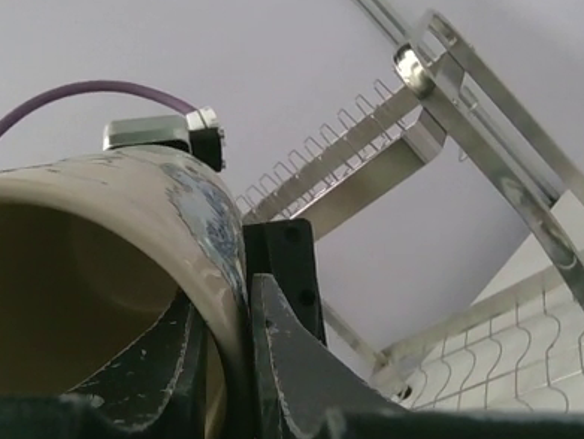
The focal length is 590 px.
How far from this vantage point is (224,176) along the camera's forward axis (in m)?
0.922

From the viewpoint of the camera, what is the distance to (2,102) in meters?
0.839

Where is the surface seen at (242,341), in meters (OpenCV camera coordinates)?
(-0.010, 0.023, 0.112)

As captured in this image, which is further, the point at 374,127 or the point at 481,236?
the point at 481,236

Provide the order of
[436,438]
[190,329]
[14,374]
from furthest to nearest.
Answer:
[14,374], [190,329], [436,438]

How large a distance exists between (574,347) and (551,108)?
1.390 ft

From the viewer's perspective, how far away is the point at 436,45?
628 mm

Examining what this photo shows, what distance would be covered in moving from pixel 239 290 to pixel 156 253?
0.027 meters

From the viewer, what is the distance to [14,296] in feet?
0.527

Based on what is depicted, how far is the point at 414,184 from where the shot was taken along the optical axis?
1.016m

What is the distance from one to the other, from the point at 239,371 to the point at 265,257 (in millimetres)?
165

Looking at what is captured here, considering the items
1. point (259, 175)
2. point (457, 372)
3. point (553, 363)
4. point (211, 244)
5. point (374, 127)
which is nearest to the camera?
point (211, 244)

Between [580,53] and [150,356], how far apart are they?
0.857 meters

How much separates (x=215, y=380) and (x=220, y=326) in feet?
0.048

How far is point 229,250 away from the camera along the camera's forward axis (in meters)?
0.140

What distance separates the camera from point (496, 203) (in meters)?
1.057

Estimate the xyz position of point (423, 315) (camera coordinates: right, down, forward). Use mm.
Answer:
(218, 161, 1003)

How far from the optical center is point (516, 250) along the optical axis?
1000mm

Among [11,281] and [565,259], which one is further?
[565,259]

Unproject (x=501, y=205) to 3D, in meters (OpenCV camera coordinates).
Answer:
(0.367, -0.026, 1.059)

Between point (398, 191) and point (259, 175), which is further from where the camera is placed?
point (398, 191)

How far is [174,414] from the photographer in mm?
69

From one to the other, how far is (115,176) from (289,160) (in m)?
0.838
